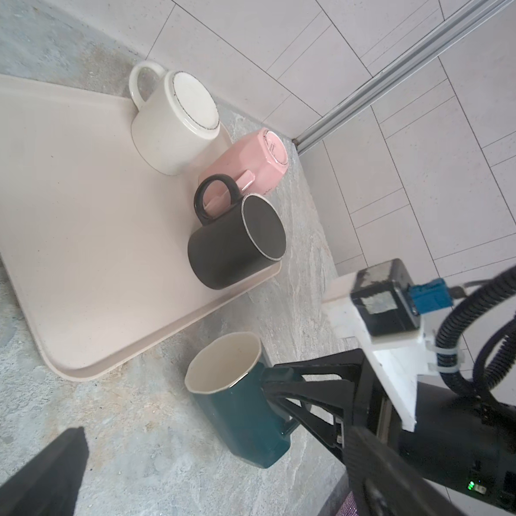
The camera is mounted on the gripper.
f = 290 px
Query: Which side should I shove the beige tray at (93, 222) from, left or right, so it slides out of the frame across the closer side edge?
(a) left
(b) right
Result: b
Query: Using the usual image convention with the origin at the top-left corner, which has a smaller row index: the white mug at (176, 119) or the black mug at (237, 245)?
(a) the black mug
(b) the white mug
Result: b
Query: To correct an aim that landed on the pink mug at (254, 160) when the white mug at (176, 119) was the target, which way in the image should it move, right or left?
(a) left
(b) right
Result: a
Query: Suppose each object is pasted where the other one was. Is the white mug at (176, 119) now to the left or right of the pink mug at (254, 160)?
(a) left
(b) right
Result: b
